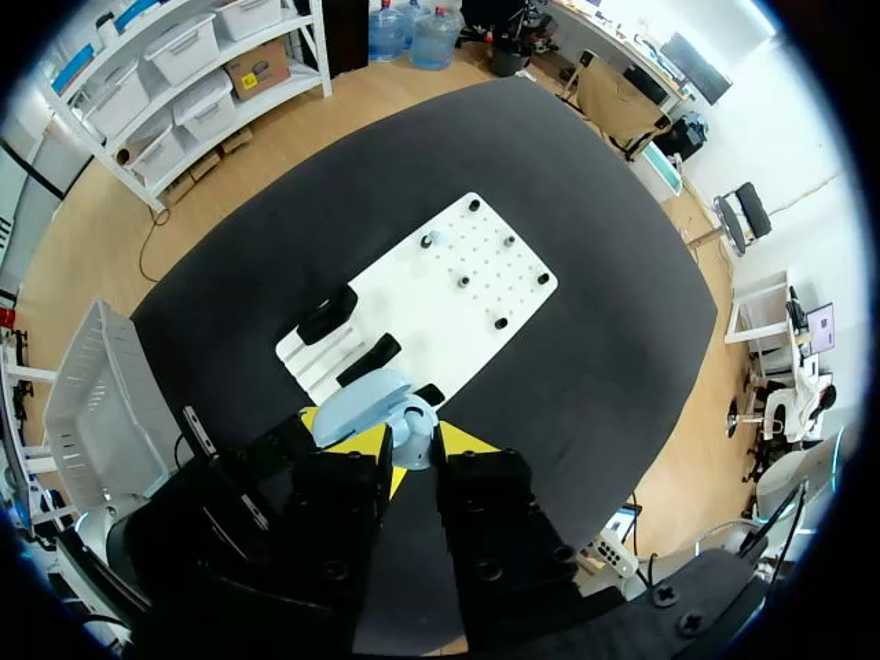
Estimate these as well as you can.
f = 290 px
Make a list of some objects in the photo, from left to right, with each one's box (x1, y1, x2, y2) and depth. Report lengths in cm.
white pegboard: [276, 192, 558, 404], 31.0 cm
black plastic part: [297, 285, 358, 345], 26.2 cm
black plastic part: [337, 333, 402, 386], 26.0 cm
black plastic part: [414, 384, 446, 407], 25.0 cm

